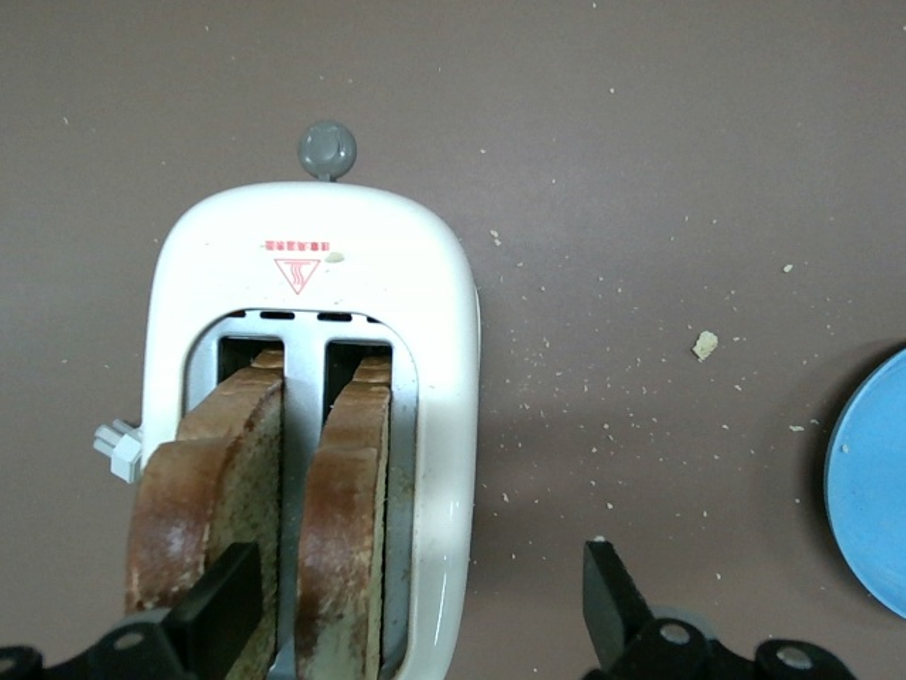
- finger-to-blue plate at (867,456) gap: 0.342 m
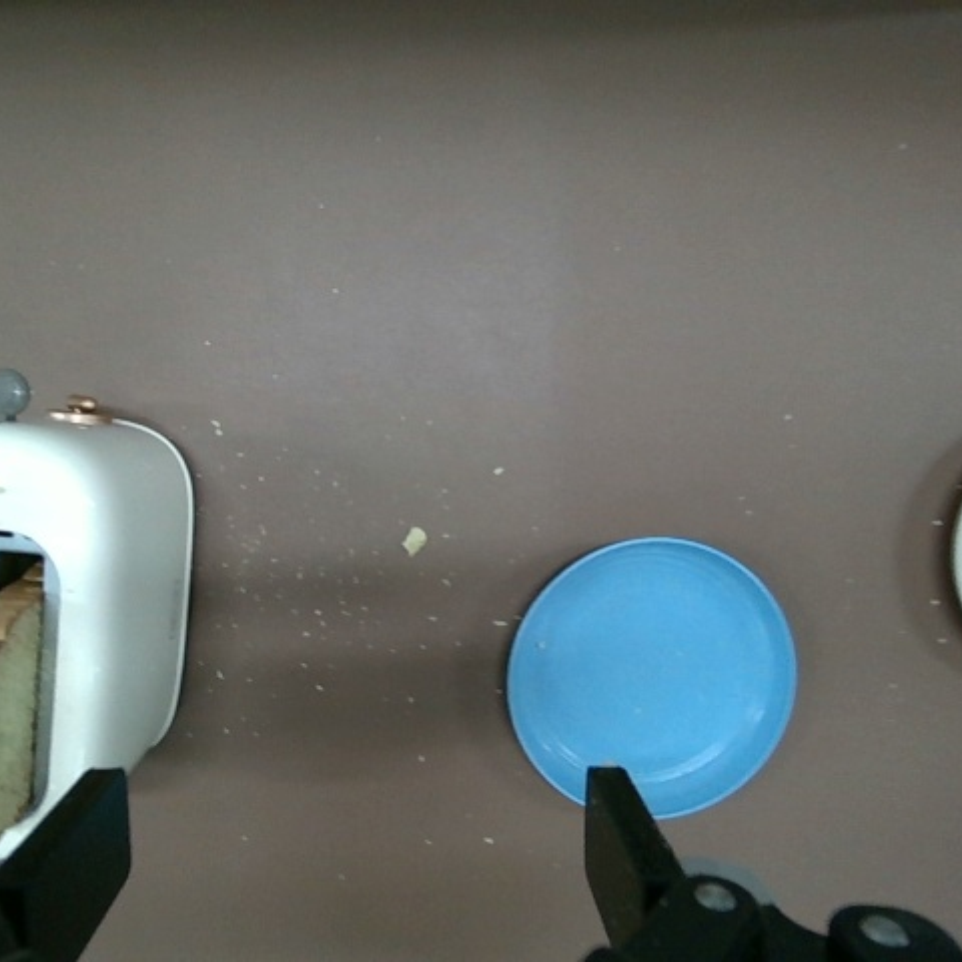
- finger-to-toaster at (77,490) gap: 0.267 m
